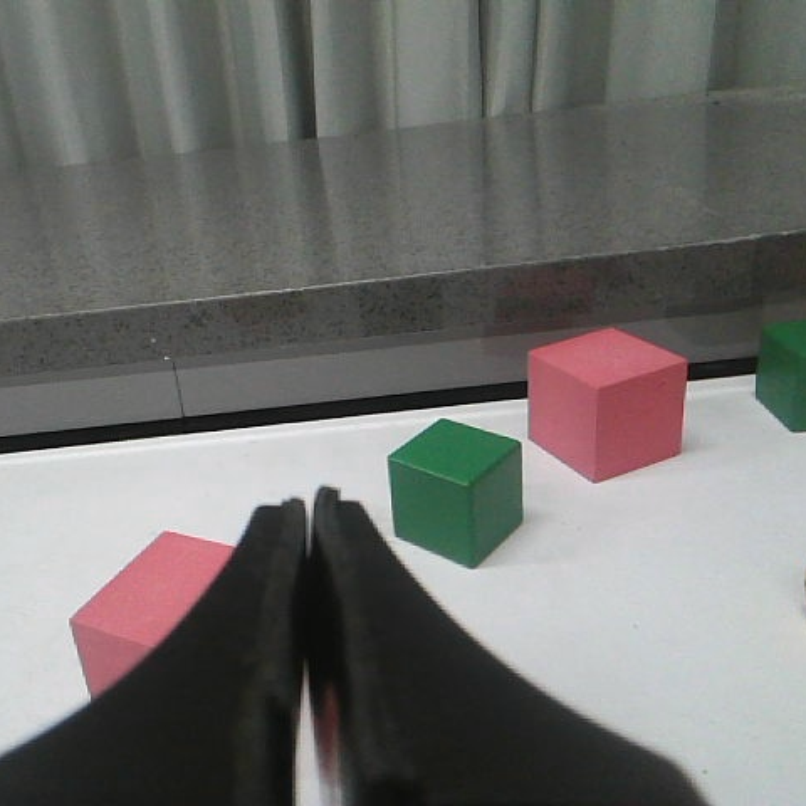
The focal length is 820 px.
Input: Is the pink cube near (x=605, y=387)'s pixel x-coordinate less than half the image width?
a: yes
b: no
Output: b
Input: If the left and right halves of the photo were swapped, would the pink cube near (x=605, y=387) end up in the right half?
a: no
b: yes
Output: a
